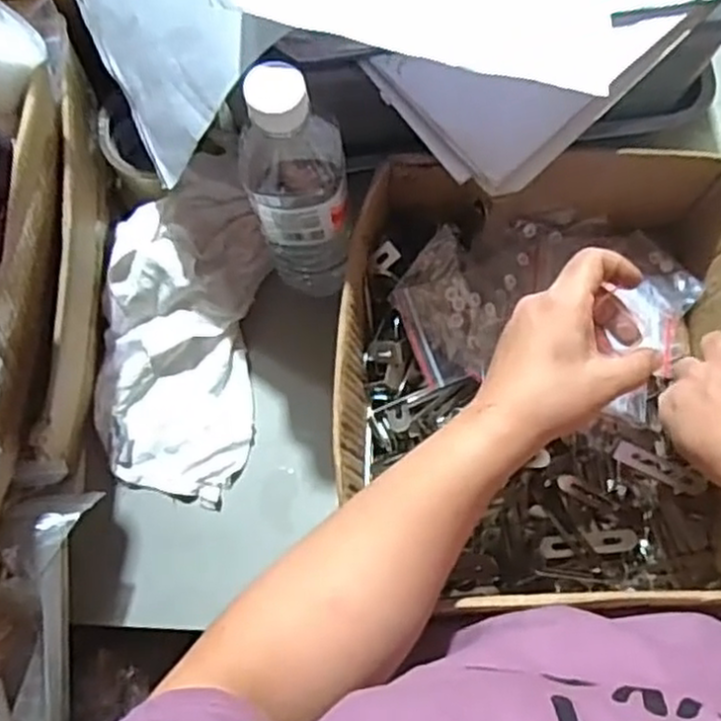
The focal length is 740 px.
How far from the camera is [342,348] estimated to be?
467mm

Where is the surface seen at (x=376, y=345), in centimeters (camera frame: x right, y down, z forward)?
(1.2, -1.0, 50.5)

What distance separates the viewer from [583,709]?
0.265 meters

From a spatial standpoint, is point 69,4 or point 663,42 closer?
point 663,42

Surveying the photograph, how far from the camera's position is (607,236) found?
0.561 m

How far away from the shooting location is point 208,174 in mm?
565

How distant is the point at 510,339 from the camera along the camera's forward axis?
41.7 cm

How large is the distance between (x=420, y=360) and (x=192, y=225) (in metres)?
0.211

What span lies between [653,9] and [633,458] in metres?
0.290

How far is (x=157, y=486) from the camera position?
1.866 feet

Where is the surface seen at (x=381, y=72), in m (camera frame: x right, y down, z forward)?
(0.014, -0.174, 0.461)

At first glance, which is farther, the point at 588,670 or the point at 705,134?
the point at 705,134

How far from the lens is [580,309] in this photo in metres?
0.398

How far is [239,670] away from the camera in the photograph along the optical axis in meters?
0.349

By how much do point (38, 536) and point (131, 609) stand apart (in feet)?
0.391

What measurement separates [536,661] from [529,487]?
0.177m

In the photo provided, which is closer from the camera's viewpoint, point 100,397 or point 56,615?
point 56,615

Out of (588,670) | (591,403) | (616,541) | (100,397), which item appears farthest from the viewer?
(100,397)

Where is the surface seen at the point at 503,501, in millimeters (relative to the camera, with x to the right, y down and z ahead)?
(101, 99, 510)

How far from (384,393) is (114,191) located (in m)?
0.288

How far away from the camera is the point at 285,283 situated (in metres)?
0.590

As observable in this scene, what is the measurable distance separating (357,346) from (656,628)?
0.808 ft

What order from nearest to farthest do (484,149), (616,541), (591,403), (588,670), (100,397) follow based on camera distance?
(588,670), (591,403), (484,149), (616,541), (100,397)
